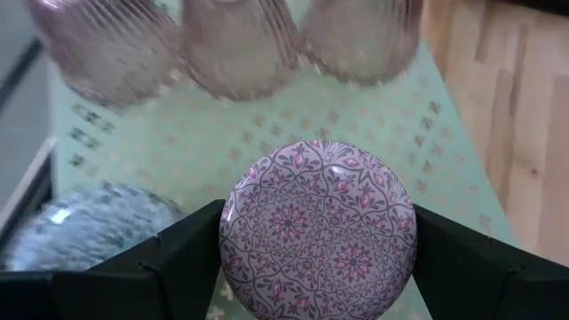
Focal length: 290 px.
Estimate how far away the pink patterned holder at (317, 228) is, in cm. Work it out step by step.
Physical size ≈ 6.0 cm
Edges: (220, 230), (416, 230)
Size in pixels = 416 - 220 = 196 px
Depth = focal length * physical size / size in pixels = 290 * 6.0 / 196 = 8.9 cm
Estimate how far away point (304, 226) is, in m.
0.084
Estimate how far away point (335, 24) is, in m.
0.161
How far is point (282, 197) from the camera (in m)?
0.085
